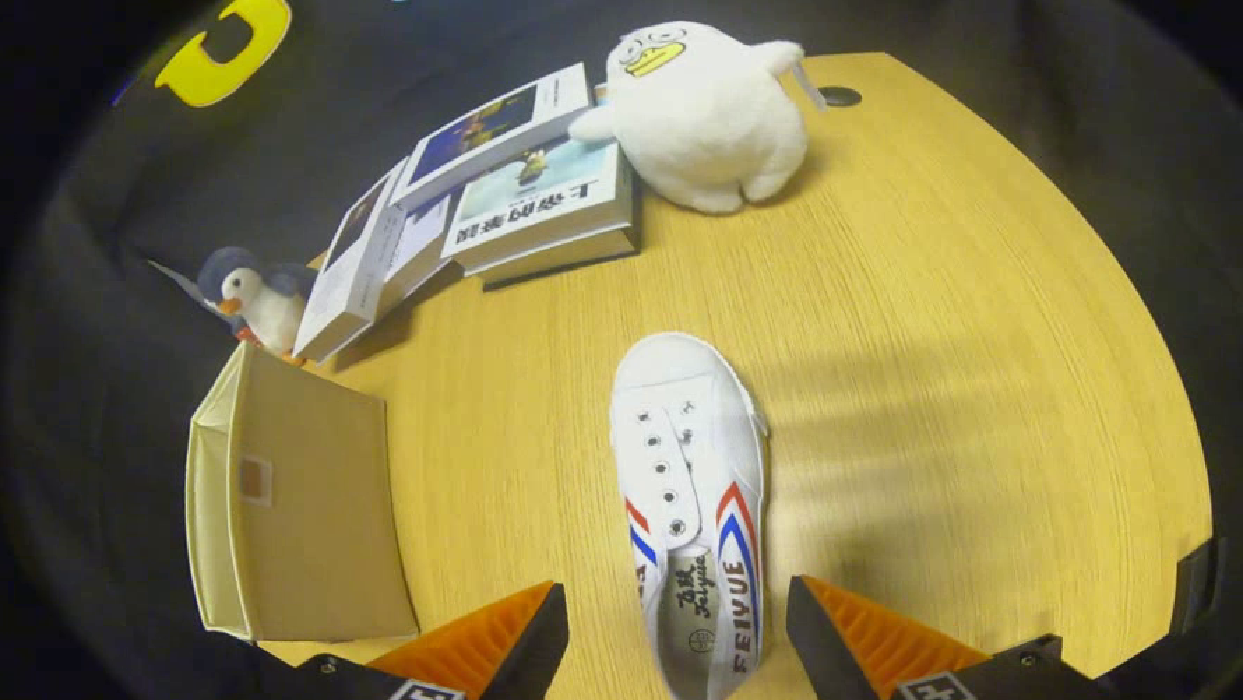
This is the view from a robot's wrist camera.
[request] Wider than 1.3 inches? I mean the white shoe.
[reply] Yes.
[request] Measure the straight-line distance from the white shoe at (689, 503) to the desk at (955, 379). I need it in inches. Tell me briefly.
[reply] That's roughly 7.6 inches.
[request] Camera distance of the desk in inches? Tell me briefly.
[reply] It's roughly 10.2 inches from the lens.
